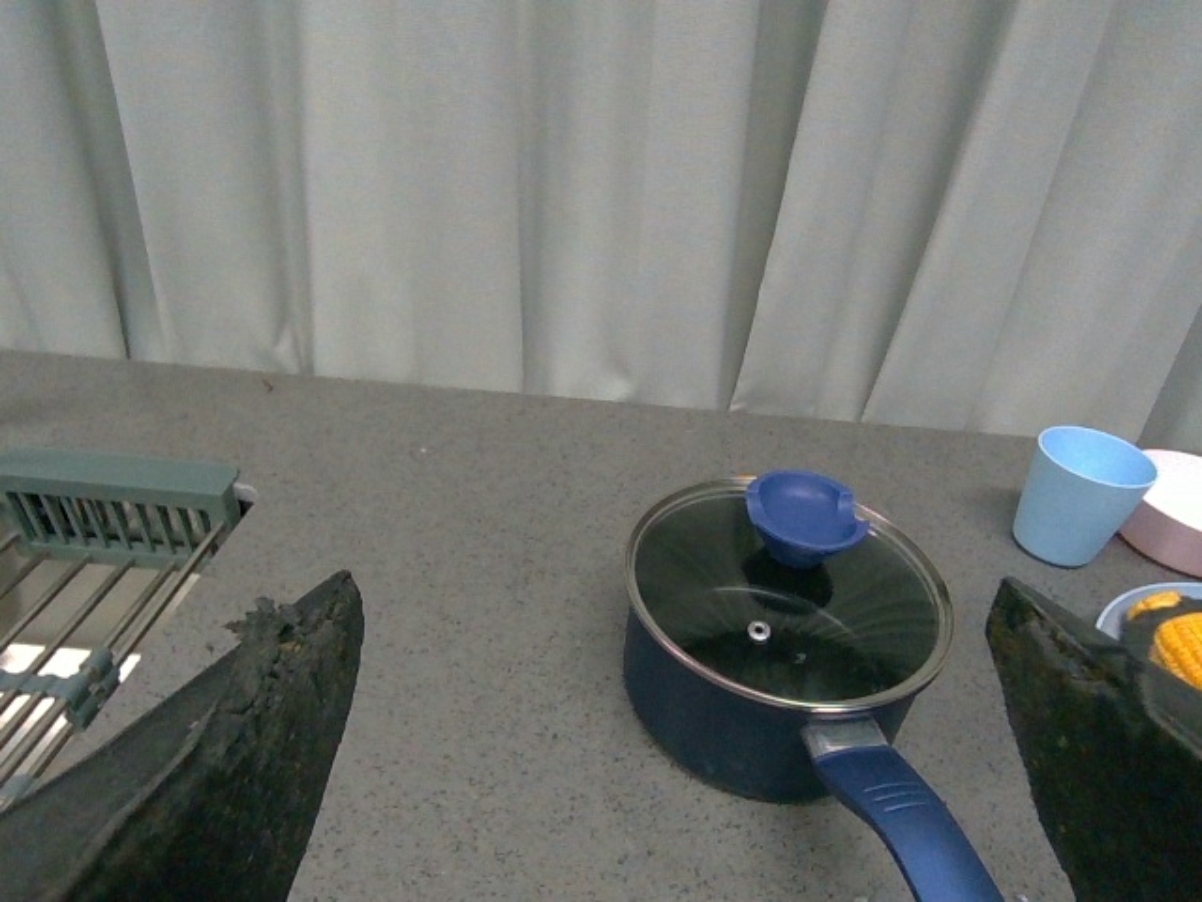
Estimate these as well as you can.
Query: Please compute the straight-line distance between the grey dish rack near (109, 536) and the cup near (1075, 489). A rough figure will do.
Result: Just about 739 mm.
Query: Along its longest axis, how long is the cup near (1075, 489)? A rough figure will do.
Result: I'd guess 104 mm.
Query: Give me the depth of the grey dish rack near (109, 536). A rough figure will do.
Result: Around 610 mm.
